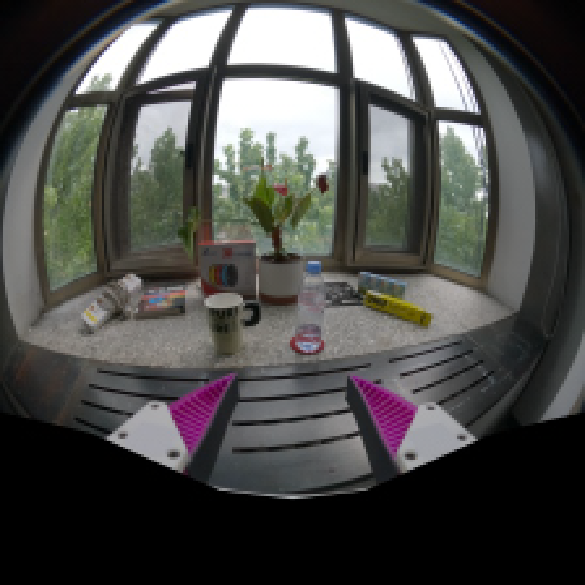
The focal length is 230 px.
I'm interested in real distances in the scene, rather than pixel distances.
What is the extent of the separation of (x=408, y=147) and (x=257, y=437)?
1.49 m

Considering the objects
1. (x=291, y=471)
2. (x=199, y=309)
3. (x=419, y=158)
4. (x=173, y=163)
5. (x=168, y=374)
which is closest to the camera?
(x=291, y=471)

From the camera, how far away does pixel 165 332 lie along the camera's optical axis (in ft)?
1.94

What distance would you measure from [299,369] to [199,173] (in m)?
0.88

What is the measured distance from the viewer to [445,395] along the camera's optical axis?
0.38 m

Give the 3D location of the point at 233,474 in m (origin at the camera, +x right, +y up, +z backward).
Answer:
(-0.088, -0.272, -0.247)

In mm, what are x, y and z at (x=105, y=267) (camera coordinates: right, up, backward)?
(-991, 127, -893)

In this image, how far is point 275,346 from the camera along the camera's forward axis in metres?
0.58

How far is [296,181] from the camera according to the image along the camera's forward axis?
1.04 m

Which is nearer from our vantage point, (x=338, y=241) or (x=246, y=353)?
(x=246, y=353)

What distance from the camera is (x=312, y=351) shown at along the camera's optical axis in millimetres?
548

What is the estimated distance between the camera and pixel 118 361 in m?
0.43

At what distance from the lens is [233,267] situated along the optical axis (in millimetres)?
798

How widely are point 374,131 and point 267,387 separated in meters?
1.28

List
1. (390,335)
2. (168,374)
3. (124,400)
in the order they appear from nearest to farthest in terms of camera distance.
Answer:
1. (124,400)
2. (168,374)
3. (390,335)

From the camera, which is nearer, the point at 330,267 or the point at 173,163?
the point at 173,163

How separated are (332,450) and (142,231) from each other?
3.900 feet

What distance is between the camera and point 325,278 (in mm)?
1108

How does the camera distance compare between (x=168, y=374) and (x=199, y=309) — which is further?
(x=199, y=309)

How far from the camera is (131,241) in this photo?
94.6cm

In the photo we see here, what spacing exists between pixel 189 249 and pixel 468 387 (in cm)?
92.4

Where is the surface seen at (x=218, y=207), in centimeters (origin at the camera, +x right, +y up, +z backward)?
(-36.3, 40.8, -101.7)

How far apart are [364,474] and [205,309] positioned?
68.2 centimetres
